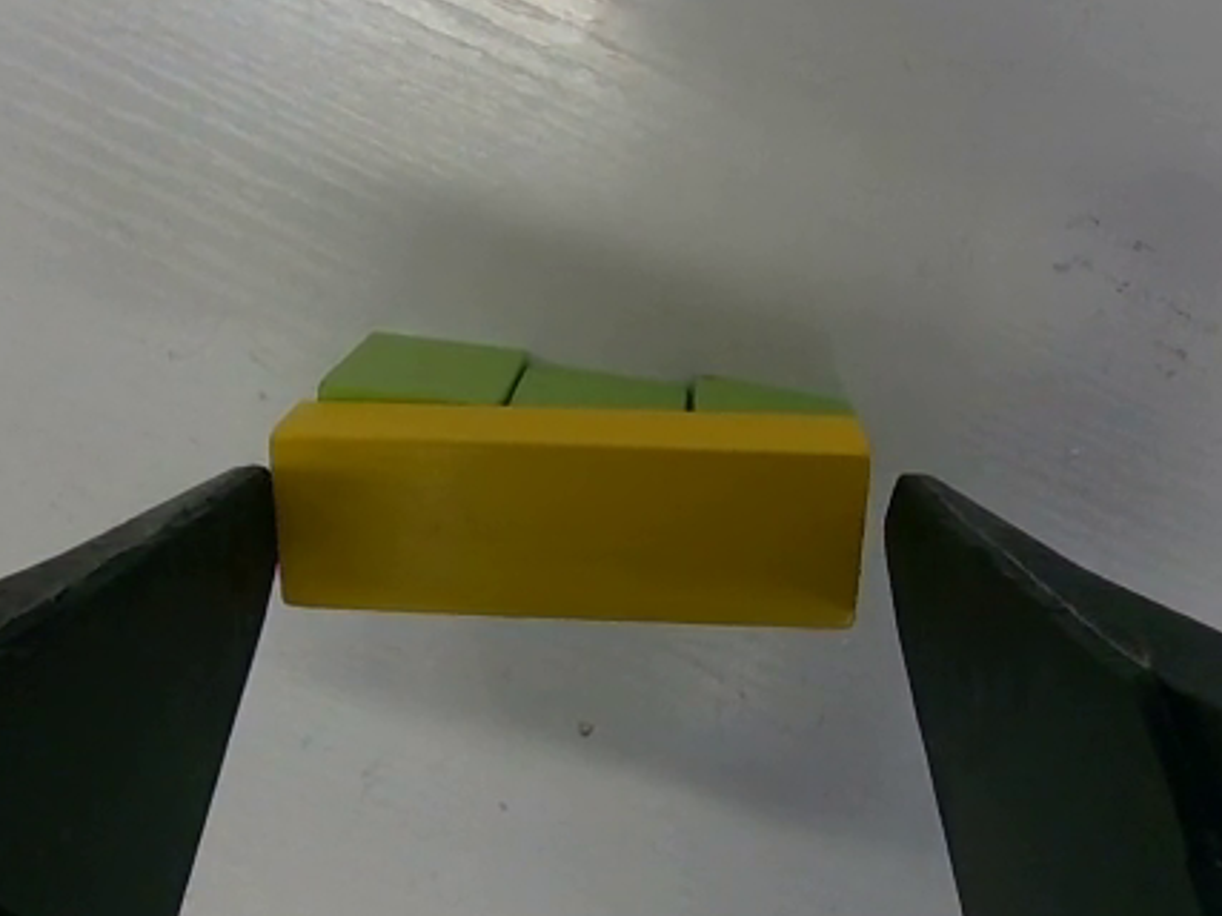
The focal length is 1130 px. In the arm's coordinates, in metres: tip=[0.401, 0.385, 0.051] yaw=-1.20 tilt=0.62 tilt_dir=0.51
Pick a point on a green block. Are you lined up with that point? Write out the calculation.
Green block: pixel (387, 364)
Where the gripper would land if it went straight down: (576, 499)
Gap right in the picture ≈ -0.030 m
Gap up in the picture ≈ 0.013 m
Picture right, in the arm's axes = (cos(yaw), sin(yaw)) = (cos(-1.20), sin(-1.20)) = (0.362, -0.932)
Picture up, in the arm's axes = (-sin(yaw), cos(yaw)) = (0.932, 0.362)
Move = gap right × picture right + gap up × picture up = -0.030 × (0.362, -0.932) + 0.013 × (0.932, 0.362) = (0.001, 0.033) m
Goal = tip + move = (0.401, 0.385) + (0.001, 0.033) = (0.402, 0.418) m
Distance to move = √(0.001² + 0.033²) = 0.033 m
Lined up (within 0.02 m)? 0.033 ≥ 0.02, so no
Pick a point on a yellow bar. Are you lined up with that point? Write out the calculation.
Yellow bar: pixel (413, 508)
Where the gripper would land if it went straight down: (576, 499)
Gap right in the picture ≈ -0.020 m
Gap up in the picture ≈ 0.001 m
Picture right, in the arm's axes = (cos(yaw), sin(yaw)) = (cos(-1.20), sin(-1.20)) = (0.362, -0.932)
Picture up, in the arm's axes = (-sin(yaw), cos(yaw)) = (0.932, 0.362)
Move = gap right × picture right + gap up × picture up = -0.020 × (0.362, -0.932) + 0.001 × (0.932, 0.362) = (-0.006, 0.019) m
Goal = tip + move = (0.401, 0.385) + (-0.006, 0.019) = (0.395, 0.404) m
Distance to move = √((-0.006)² + 0.019²) = 0.01992 m
Lined up (within 0.02 m)? 0.01992 < 0.02, so yes
